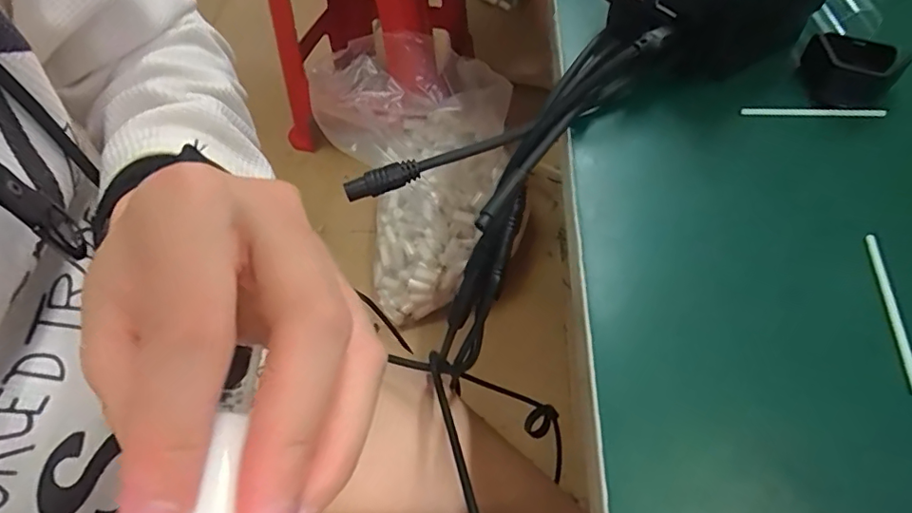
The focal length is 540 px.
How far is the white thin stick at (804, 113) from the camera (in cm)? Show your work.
Endpoints: (740, 111), (887, 114)
Physical span: about 6.4 cm
Span in pixels = sqrt((887 - 740)^2 + (114 - 111)^2) = 147 px
Depth = focal length * physical span / span in pixels = 540 * 6.4 / 147 = 23.5 cm
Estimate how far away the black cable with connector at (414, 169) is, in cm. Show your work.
Endpoints: (346, 196), (668, 35)
Physical span: about 16.0 cm
Span in pixels = sqrt((668 - 346)^2 + (196 - 35)^2) = 360 px
Depth = focal length * physical span / span in pixels = 540 * 16.0 / 360 = 24.0 cm
